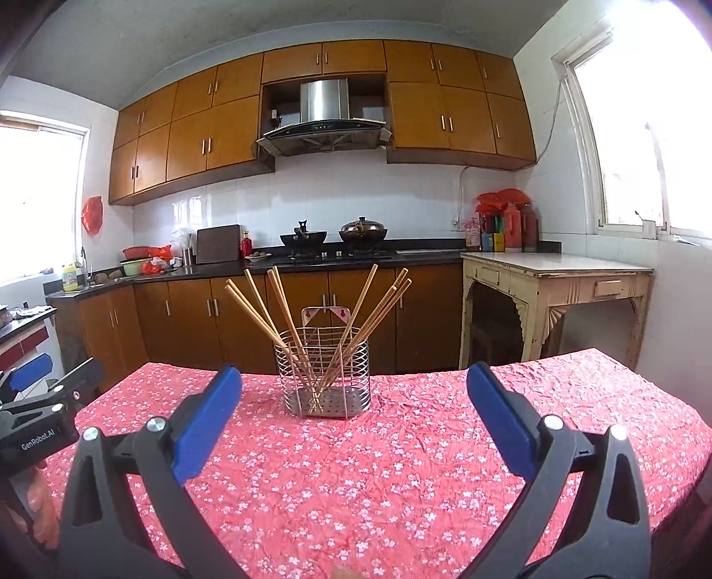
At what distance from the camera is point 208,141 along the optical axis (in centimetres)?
152.3

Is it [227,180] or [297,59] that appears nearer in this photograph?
[297,59]

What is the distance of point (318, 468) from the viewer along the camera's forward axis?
291mm

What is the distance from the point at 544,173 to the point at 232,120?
2219 millimetres

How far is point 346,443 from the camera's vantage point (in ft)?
1.118

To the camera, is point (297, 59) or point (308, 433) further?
point (297, 59)

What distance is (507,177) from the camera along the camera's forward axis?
1.878 m

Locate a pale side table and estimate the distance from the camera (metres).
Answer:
(556, 271), 0.682 metres

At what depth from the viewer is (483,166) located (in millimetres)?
1836

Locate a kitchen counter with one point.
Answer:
[266,263]

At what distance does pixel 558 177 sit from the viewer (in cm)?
131.7

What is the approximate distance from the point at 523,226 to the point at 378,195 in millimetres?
1080

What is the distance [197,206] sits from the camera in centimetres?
197.5

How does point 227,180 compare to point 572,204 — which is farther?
point 227,180

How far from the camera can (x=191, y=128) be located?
58.98 inches

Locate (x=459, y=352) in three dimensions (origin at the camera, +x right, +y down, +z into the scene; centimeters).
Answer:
(64.3, 37.9, 158.2)

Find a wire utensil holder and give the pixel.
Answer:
(323, 372)

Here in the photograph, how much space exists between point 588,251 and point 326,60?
6.880 ft

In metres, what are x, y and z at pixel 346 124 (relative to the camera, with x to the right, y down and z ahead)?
(-0.049, -1.005, 1.445)

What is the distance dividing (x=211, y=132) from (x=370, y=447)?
6.768ft

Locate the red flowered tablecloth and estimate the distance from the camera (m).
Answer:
(378, 467), 0.292 m
